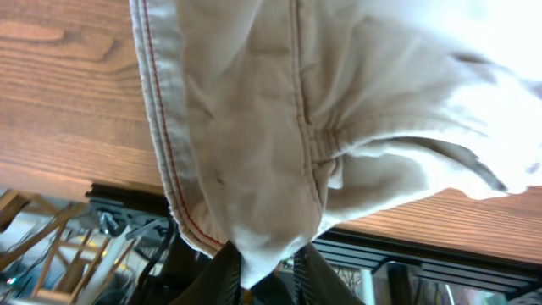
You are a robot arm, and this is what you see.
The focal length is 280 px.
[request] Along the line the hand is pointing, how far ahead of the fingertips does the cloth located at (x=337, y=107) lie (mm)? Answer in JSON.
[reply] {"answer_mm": 113}
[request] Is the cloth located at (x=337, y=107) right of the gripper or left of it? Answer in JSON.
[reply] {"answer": "right"}
